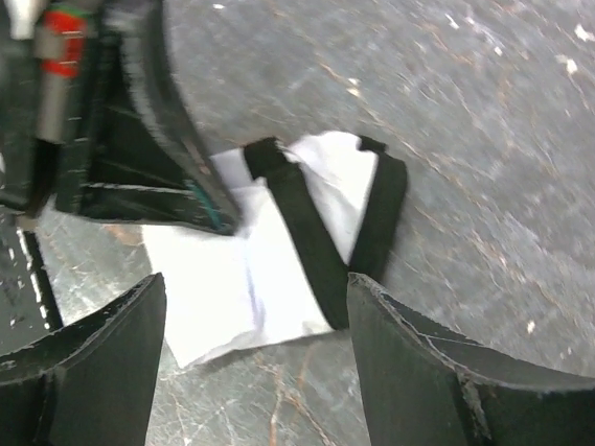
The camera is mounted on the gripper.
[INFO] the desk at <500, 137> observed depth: 268 millimetres
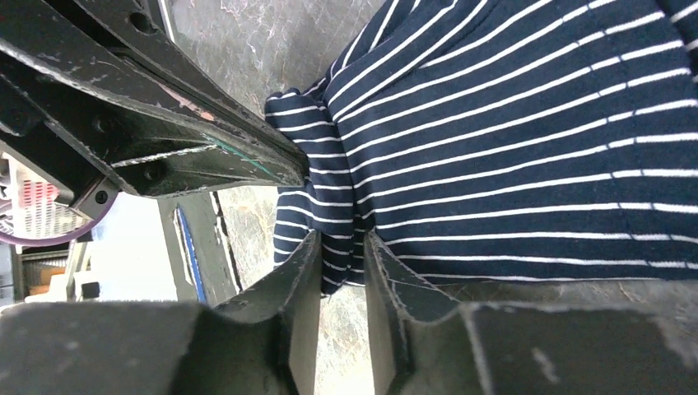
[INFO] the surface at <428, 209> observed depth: 124 millimetres
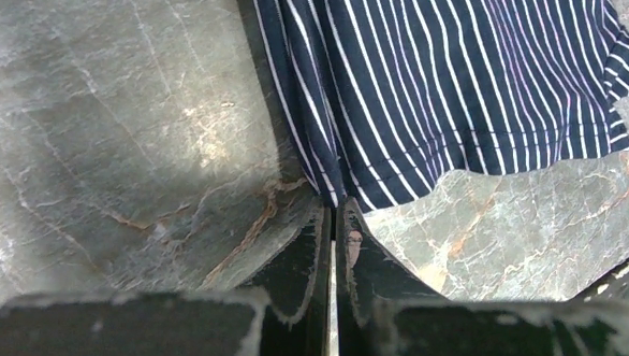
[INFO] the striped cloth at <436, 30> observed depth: 162 millimetres
